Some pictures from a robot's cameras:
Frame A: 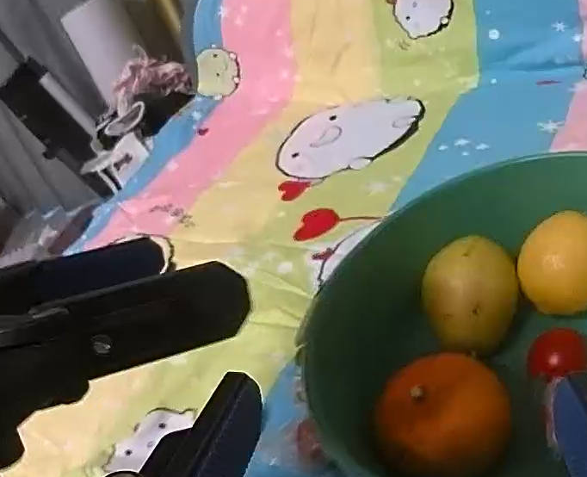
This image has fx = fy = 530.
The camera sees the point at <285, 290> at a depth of 40.4 cm.
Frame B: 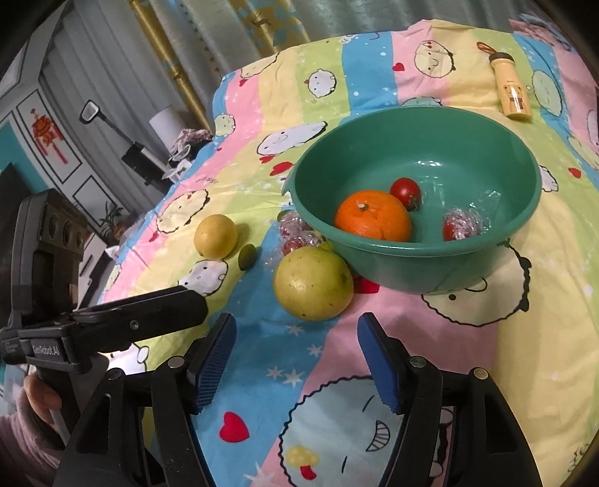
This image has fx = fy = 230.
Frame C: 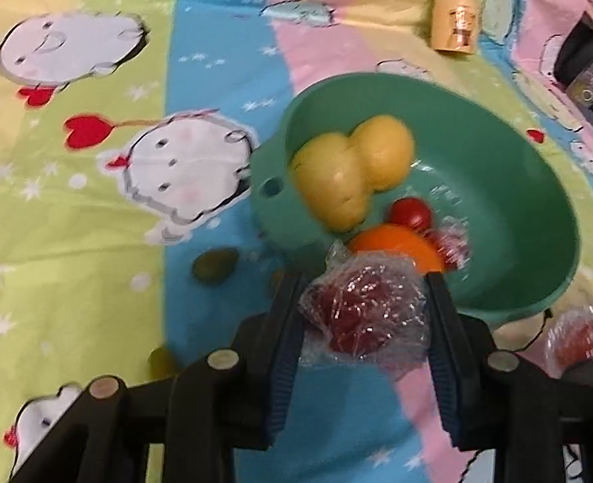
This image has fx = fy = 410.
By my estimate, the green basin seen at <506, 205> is 29.5 cm from the camera.
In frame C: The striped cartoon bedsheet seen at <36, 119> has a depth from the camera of 26.6 cm.
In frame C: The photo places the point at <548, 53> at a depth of 62.3 cm.
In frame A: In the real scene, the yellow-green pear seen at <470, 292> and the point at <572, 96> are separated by 27.7 cm, point to point.
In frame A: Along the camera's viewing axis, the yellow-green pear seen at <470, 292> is 26.1 cm out.
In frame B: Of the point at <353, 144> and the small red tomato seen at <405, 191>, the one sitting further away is the point at <353, 144>.
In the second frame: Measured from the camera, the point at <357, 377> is 13.1 cm away.
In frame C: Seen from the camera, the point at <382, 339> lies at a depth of 10.3 cm.
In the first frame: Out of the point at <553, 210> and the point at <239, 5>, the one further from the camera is the point at <239, 5>.
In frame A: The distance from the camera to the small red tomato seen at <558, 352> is 22.8 cm.
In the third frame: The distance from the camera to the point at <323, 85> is 25.3 cm.
